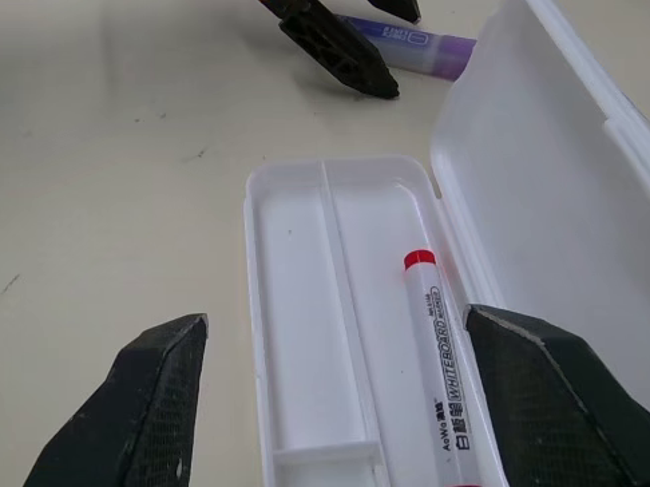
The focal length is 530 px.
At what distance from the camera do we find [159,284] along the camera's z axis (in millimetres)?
213

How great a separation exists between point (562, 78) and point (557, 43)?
11 mm

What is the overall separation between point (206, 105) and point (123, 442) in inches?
9.77

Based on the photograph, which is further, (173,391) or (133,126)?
(133,126)

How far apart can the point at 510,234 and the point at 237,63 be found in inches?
7.52

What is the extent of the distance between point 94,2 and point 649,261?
0.347 m

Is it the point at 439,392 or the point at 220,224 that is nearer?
the point at 439,392

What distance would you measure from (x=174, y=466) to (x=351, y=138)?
8.78 inches

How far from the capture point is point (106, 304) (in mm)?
206

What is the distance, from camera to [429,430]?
0.602ft

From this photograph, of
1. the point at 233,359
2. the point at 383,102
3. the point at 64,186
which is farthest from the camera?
the point at 383,102

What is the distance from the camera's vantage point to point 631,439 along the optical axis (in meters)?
0.063

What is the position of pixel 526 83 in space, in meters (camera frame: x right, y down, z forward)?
(0.066, -0.053, 0.181)

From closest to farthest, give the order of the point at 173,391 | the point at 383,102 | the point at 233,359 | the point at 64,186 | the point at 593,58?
the point at 173,391 < the point at 593,58 < the point at 233,359 < the point at 64,186 < the point at 383,102

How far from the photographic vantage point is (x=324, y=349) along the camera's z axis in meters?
0.201

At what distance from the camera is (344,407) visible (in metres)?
0.189

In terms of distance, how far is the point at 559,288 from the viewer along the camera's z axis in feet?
0.555

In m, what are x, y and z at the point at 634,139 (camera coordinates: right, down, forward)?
(0.075, -0.025, 0.133)

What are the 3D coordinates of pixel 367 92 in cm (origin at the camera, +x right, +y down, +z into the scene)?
(2.3, -8.2, 29.7)

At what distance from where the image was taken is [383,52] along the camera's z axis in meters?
0.314

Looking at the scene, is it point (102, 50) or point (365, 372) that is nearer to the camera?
point (365, 372)

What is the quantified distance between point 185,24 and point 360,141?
0.468 feet

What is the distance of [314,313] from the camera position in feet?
0.691
